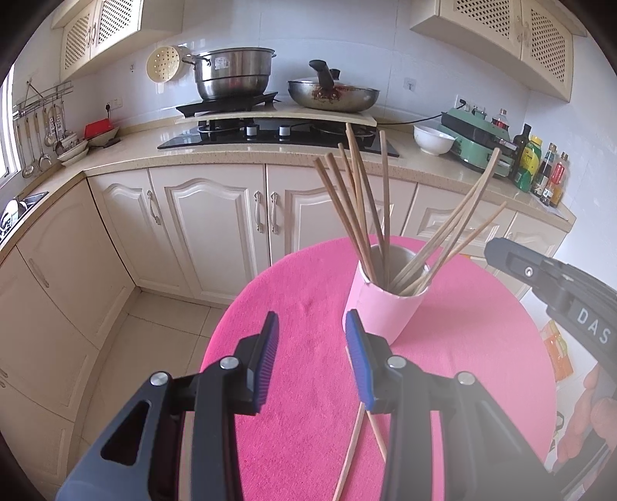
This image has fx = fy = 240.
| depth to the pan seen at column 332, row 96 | 0.571 m |
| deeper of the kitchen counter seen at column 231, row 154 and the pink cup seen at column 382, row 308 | The kitchen counter |
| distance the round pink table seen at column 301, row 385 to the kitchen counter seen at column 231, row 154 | 0.554 m |
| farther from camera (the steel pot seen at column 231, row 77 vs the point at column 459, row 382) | The steel pot seen at column 231, row 77 |
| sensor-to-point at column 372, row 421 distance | 0.202 m |
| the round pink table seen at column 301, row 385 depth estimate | 0.237 m |
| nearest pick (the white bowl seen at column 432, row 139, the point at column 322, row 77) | The point at column 322, row 77 |
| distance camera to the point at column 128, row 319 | 0.983 m |
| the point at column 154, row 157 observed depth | 0.559 m |
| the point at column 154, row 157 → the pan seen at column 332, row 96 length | 0.561 m |
